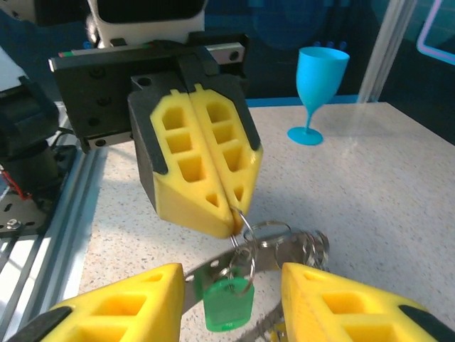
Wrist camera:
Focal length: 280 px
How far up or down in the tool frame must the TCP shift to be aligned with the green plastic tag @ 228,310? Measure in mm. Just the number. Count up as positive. -33
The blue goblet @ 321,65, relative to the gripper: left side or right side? right
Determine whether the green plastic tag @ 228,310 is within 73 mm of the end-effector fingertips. yes
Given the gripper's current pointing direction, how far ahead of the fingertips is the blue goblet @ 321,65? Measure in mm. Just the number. 423
